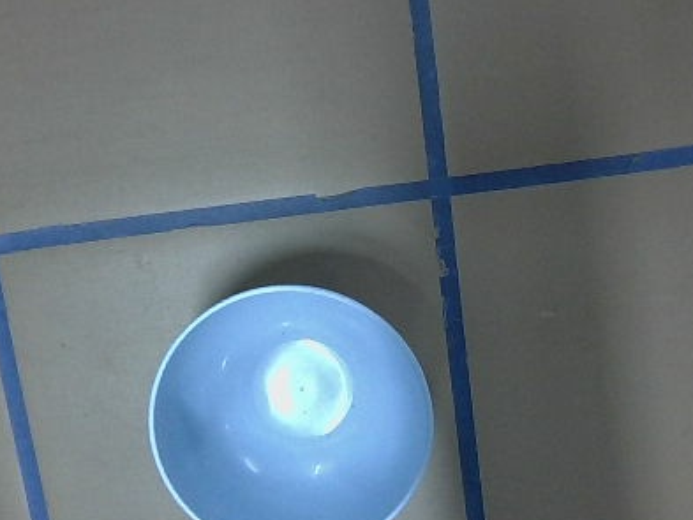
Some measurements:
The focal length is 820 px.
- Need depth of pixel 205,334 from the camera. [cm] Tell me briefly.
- Depth: 41.0 cm.
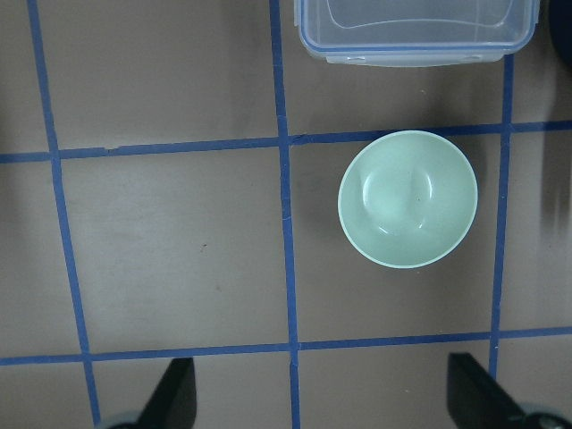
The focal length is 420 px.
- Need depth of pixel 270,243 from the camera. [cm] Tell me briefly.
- Depth: 46.6 cm.
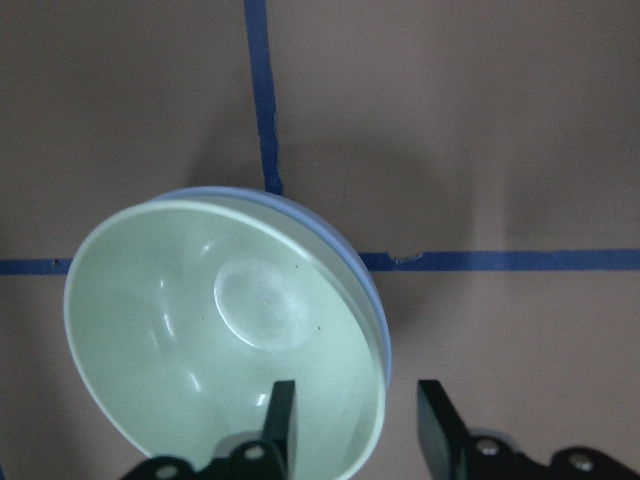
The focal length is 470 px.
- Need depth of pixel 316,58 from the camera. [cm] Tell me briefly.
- Depth: 20.7 cm.
